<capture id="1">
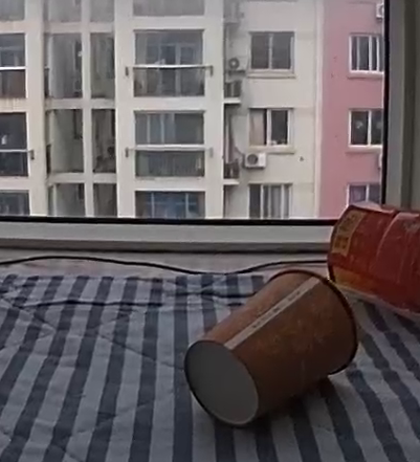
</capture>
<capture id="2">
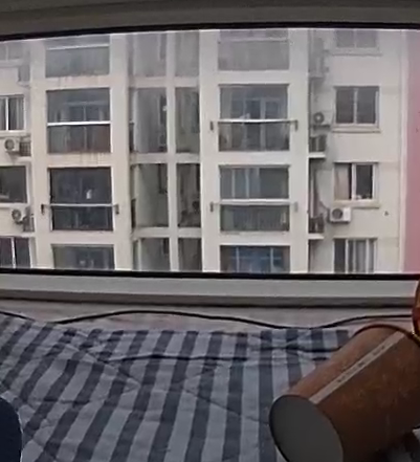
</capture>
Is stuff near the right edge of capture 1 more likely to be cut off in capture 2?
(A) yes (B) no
A
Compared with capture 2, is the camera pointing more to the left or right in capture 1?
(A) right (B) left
A
